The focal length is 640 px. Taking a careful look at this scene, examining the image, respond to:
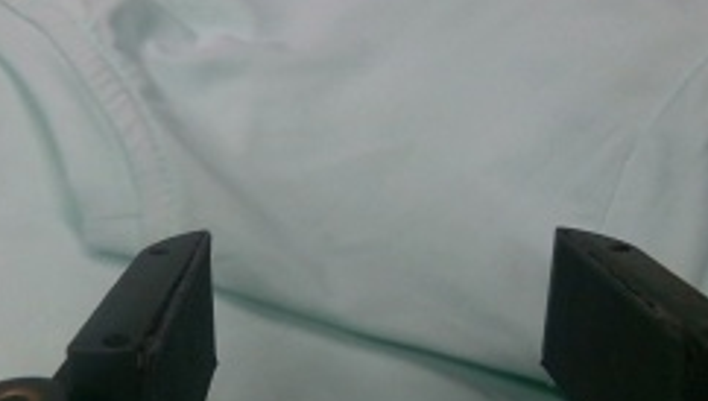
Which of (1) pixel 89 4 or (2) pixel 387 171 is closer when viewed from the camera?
(2) pixel 387 171

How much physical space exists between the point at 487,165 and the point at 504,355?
0.04 metres

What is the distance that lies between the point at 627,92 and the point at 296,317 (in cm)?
9.1

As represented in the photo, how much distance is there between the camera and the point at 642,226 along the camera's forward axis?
0.392 ft

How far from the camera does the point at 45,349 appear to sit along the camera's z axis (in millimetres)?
116

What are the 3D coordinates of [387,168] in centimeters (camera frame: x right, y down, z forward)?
(0.7, -0.6, 13.1)

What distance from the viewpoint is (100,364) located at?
2.44 inches

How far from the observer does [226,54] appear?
15.1 cm

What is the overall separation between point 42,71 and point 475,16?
0.349 ft

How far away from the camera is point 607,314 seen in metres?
0.08

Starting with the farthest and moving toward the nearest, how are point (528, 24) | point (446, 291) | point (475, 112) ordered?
point (528, 24), point (475, 112), point (446, 291)

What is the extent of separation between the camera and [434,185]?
12.8cm

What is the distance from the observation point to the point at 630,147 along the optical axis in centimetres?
13.2

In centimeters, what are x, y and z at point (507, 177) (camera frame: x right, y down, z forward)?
(3.1, -0.5, 13.0)

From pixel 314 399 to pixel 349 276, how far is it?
0.02 meters

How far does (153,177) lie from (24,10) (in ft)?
0.23

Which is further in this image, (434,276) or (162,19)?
(162,19)

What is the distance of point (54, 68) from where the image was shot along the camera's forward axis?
0.15 m

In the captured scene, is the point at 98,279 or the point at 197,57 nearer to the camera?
the point at 98,279

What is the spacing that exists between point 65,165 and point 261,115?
0.04m

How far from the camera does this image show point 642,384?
74 millimetres

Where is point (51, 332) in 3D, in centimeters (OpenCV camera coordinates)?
(-5.9, 2.6, 11.9)

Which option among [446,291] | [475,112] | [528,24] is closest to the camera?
[446,291]
